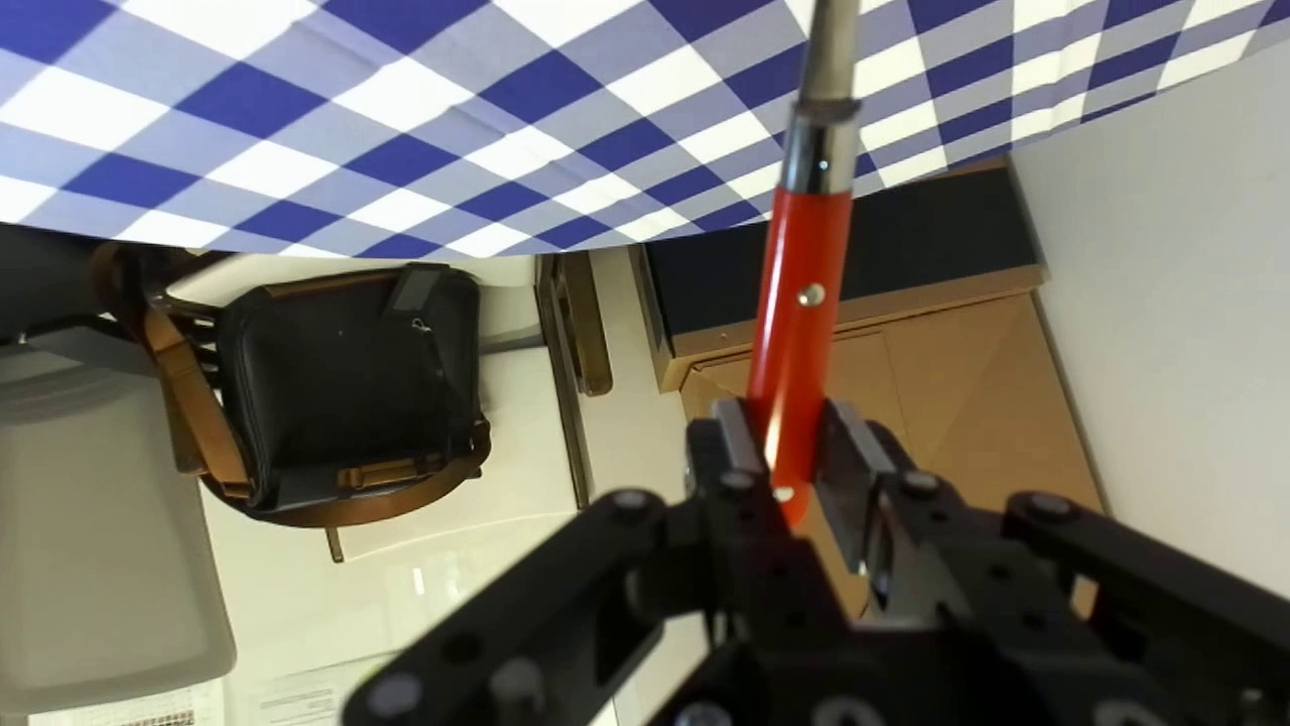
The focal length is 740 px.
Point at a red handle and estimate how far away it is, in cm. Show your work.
Position in the image: (808, 215)
Endpoints: (754, 347), (826, 358)
Size in pixels = sqrt((826 - 754)^2 + (358 - 347)^2) = 73 px
Actual size: about 1.4 cm
Depth = focal length * actual size / size in pixels = 740 * 1.4 / 73 = 14.2 cm
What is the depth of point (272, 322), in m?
0.96
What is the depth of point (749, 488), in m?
0.13
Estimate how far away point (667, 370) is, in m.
1.13
